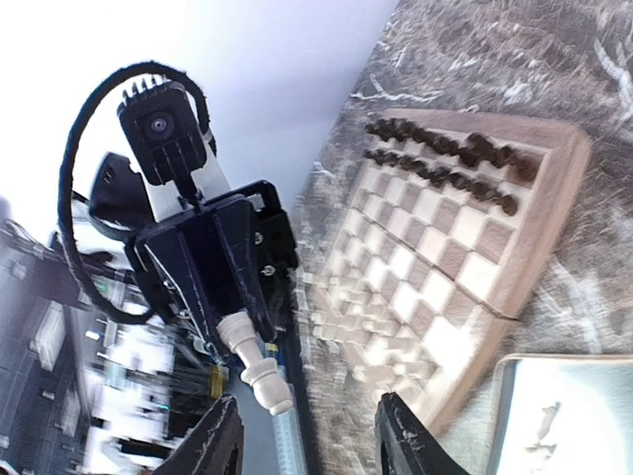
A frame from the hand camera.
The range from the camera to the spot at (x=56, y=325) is 282.3 centimetres.
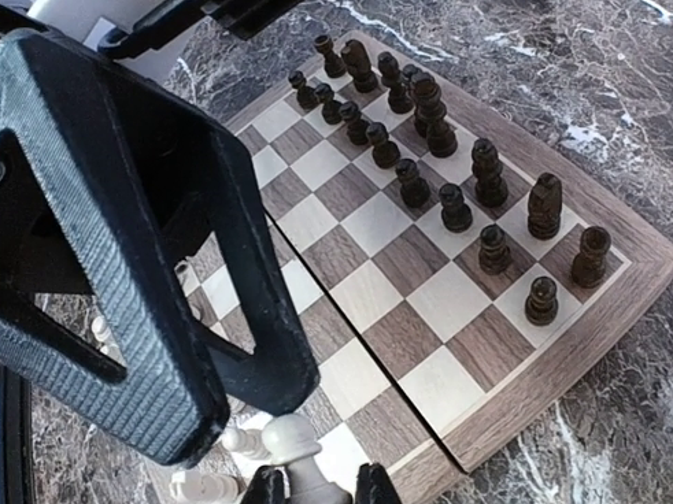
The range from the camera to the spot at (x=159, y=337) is 6.6 centimetres.
